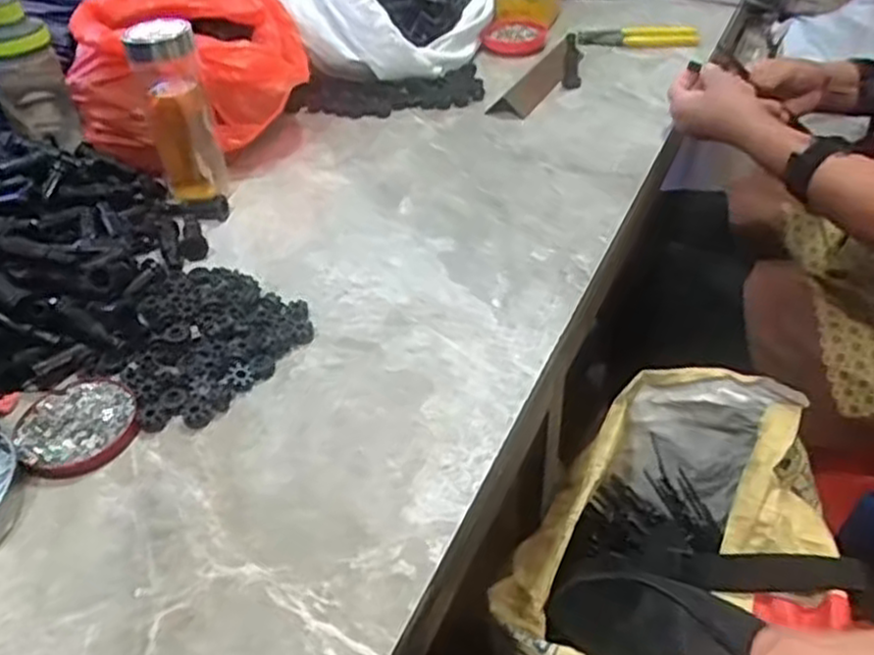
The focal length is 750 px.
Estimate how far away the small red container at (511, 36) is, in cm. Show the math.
Opposite edges: (480, 38), (548, 38)
Actual size ~ 9.6 cm
Size in the image = 548 - 480 = 68 px
Depth = focal length * actual size / size in the image = 750 * 9.6 / 68 = 105.9 cm
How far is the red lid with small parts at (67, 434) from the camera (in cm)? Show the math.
Opposite edges: (13, 429), (140, 429)
Actual size ~ 8.9 cm
Size in the image = 140 - 13 = 127 px
Depth = focal length * actual size / size in the image = 750 * 8.9 / 127 = 52.6 cm
